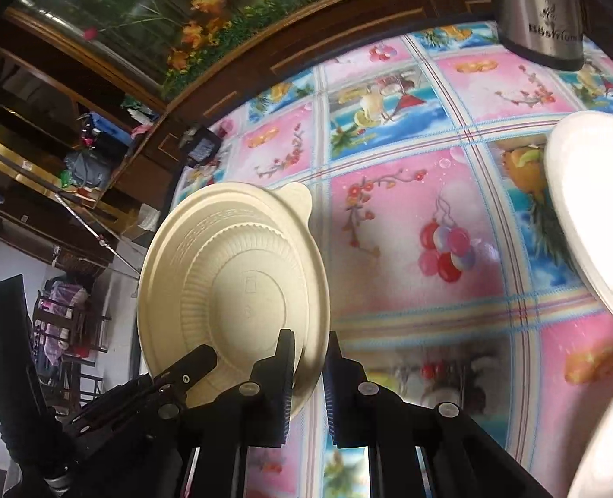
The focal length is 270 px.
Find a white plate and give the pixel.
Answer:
[596, 214]

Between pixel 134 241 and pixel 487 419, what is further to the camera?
pixel 134 241

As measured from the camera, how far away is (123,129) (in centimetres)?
109.7

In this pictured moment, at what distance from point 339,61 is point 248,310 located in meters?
0.367

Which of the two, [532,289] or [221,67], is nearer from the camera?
[532,289]

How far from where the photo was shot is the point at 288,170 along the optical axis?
0.279 m

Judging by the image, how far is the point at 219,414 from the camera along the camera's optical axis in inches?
2.48

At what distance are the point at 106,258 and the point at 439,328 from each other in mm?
3723

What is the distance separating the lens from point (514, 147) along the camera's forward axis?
153mm

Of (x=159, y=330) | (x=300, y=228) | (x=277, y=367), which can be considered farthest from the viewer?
(x=159, y=330)

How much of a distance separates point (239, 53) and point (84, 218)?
1.743m

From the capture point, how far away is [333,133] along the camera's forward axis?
265 millimetres

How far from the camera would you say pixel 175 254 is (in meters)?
0.177

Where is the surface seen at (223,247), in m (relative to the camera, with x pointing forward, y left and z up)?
(0.184, 0.059, 0.001)

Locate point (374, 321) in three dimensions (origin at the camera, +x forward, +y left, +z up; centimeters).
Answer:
(16.9, -4.6, -4.8)

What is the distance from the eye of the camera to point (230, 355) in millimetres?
172

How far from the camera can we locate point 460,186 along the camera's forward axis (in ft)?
0.559

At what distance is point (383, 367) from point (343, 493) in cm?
10.0
